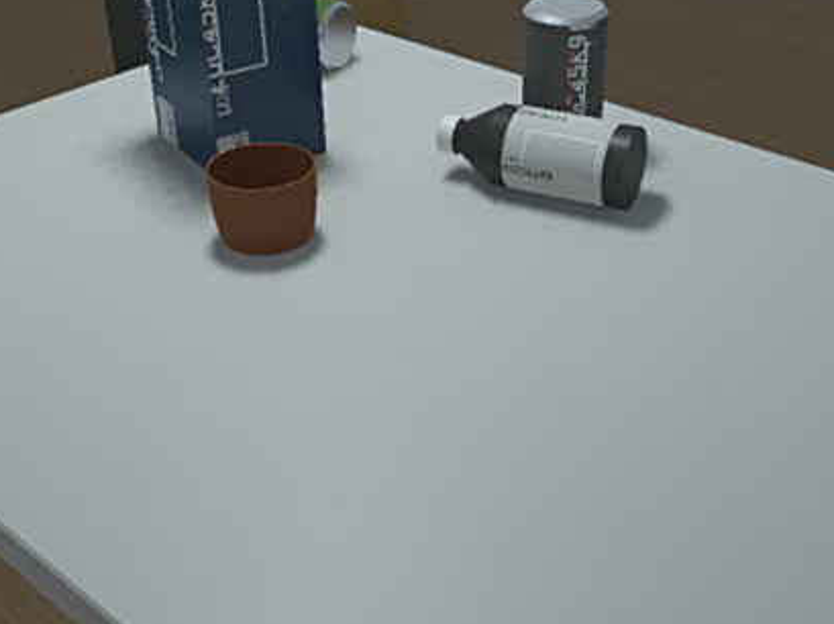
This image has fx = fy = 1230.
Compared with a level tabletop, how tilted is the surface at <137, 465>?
About 0 deg

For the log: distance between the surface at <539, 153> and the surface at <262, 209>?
About 209 mm

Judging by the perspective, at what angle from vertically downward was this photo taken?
About 58 deg

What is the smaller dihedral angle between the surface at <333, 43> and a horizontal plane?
About 90 deg

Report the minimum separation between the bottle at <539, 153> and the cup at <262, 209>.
About 113 mm

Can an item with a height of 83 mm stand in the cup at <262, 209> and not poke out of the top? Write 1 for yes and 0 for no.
0

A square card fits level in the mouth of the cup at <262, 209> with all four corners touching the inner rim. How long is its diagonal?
About 75 mm

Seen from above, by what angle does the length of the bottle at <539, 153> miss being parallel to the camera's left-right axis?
About 27 deg

